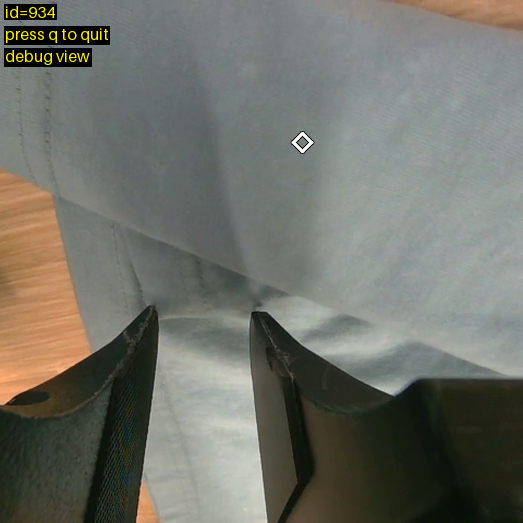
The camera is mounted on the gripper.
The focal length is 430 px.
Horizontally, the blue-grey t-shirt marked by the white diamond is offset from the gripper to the right.
